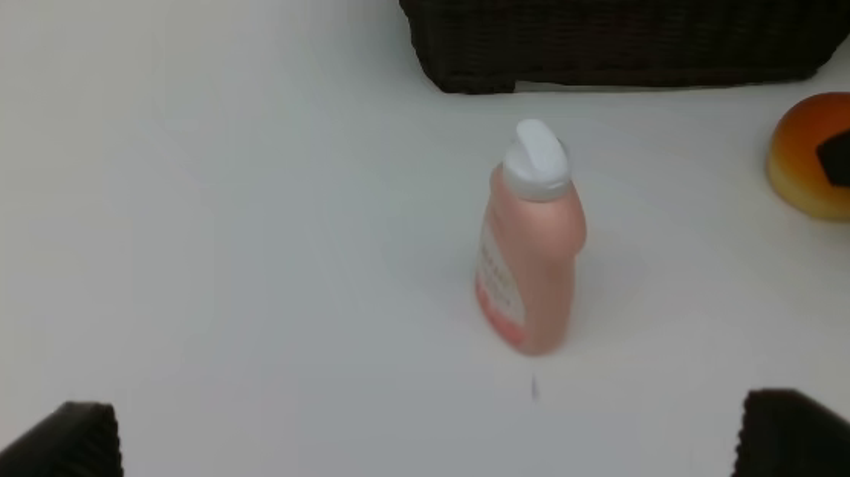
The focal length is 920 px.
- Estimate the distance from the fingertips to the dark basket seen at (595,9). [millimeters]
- Around 395 mm.
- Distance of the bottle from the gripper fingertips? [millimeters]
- Around 248 mm.
